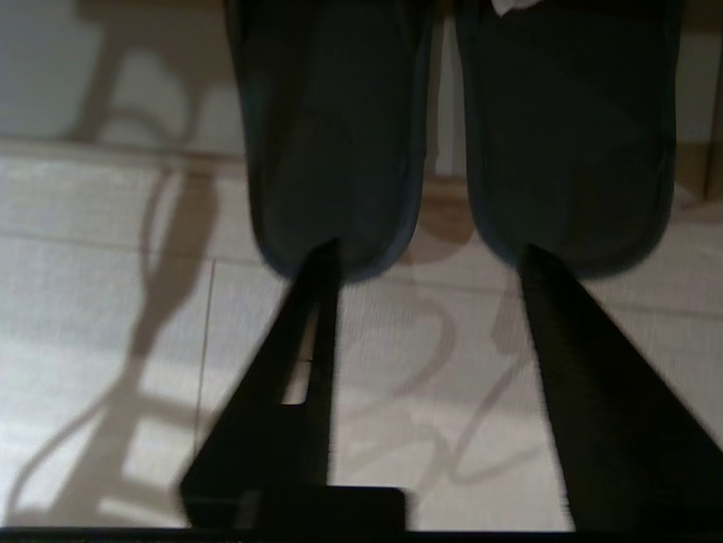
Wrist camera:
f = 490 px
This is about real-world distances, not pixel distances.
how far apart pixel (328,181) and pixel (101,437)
about 9.9 inches

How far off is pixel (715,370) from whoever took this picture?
about 10.1 inches

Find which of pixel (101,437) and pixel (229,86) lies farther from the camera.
pixel (101,437)

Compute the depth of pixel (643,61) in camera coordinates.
about 7.1 inches

